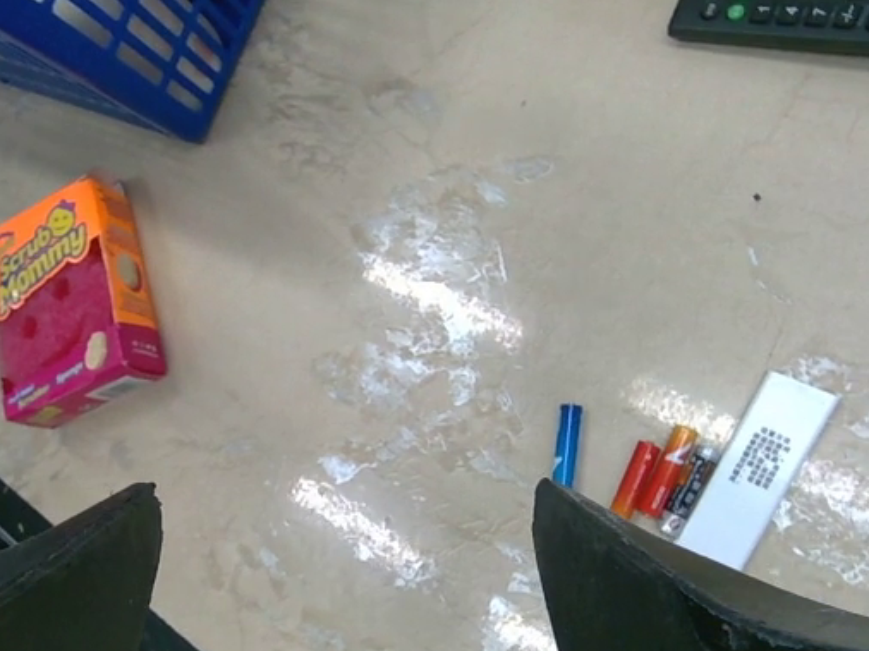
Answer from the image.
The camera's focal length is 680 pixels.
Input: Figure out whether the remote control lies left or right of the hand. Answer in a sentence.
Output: Relative to the end effector, the remote control falls on the right.
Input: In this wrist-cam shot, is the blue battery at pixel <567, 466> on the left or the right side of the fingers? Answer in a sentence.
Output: Relative to the gripper, the blue battery at pixel <567, 466> is on the right.
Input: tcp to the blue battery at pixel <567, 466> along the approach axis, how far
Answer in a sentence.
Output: The forward offset of the blue battery at pixel <567, 466> from the gripper's fingertips along the gripper's axis is 10.5 centimeters.
